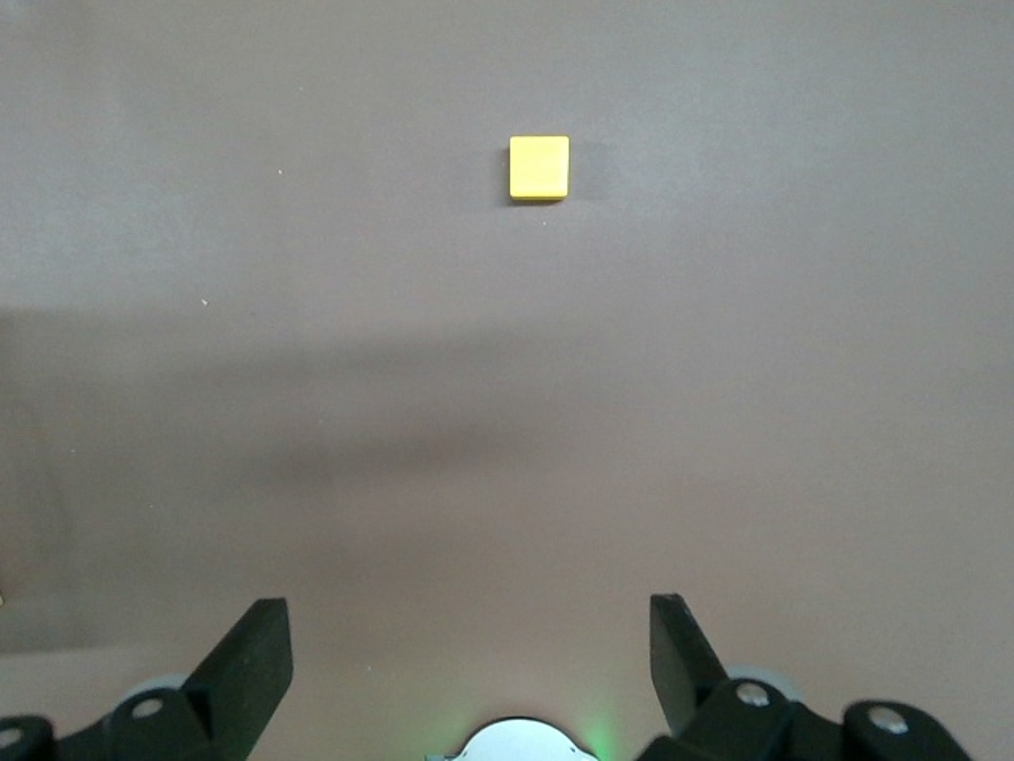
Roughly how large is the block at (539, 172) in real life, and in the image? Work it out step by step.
Real size ≈ 5.5 cm
Endpoints: (539, 135), (539, 202)
Size in the image = 202 - 135 = 67 px
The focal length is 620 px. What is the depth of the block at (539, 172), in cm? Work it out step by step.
Distance = focal length · real size / size in the image = 620 · 5.5 / 67 = 50.9 cm
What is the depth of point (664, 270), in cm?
58.3
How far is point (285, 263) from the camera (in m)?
0.60
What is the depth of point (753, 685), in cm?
10.6
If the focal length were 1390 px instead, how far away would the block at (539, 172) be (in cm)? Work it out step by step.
Distance = focal length · real size / size in the image = 1390 · 5.5 / 67 = 114.1 cm
